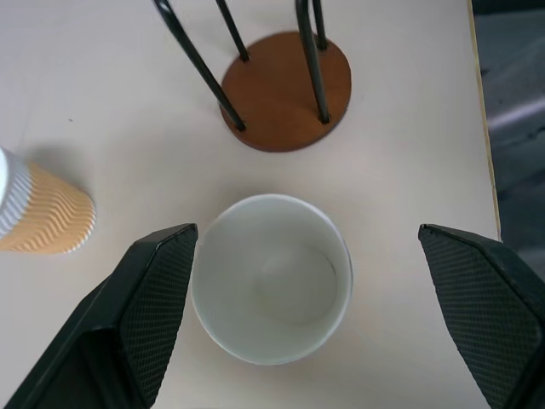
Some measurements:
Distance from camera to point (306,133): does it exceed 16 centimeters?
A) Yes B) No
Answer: A
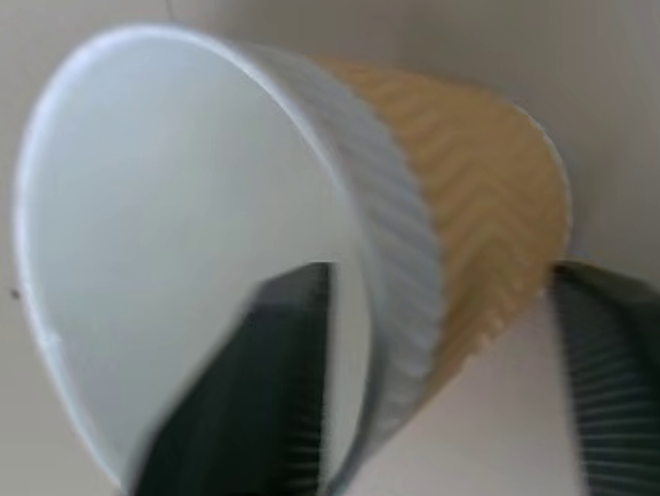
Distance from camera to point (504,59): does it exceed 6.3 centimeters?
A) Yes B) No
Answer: A
